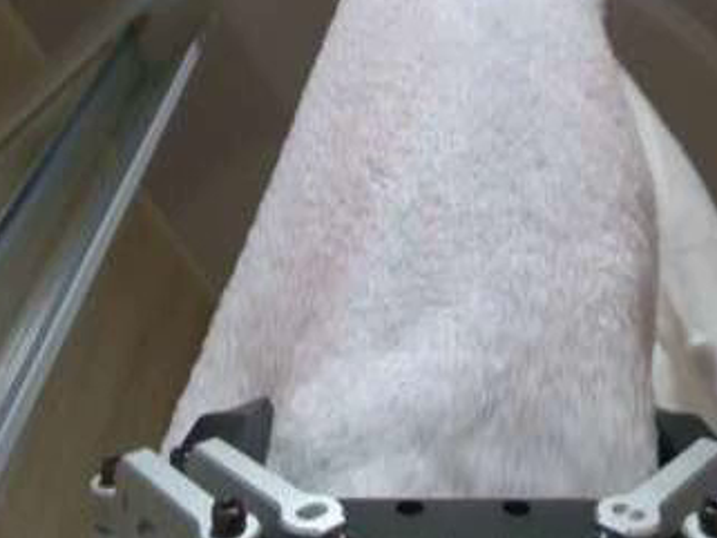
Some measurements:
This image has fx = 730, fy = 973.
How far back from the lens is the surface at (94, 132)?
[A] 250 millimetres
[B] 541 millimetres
B
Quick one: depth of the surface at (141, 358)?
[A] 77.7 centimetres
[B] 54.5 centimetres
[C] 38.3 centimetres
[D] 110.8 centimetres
D
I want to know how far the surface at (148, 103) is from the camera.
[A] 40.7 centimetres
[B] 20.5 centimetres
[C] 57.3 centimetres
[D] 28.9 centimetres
C
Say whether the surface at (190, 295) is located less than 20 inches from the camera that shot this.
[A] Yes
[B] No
B
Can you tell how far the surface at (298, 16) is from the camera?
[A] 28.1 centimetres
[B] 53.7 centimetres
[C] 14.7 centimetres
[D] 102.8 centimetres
D
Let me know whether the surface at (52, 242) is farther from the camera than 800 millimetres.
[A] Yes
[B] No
B
